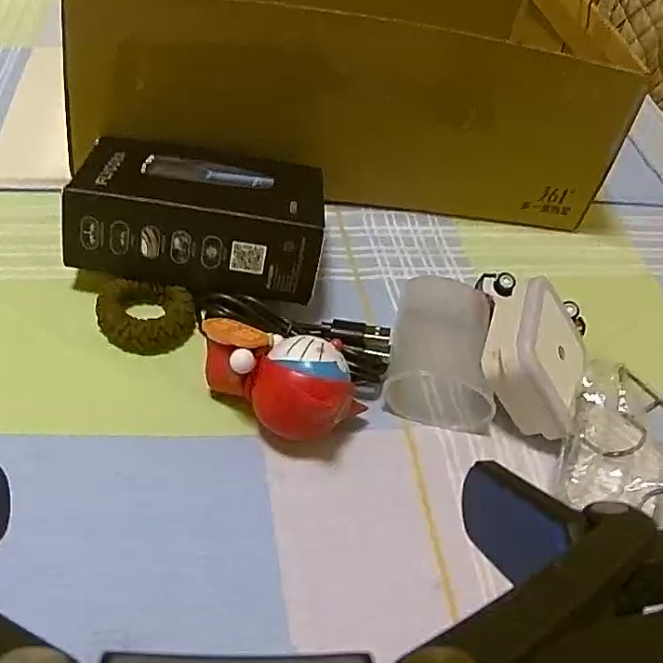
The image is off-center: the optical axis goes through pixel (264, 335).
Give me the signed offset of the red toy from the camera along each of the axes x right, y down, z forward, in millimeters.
(23, 34, 284)
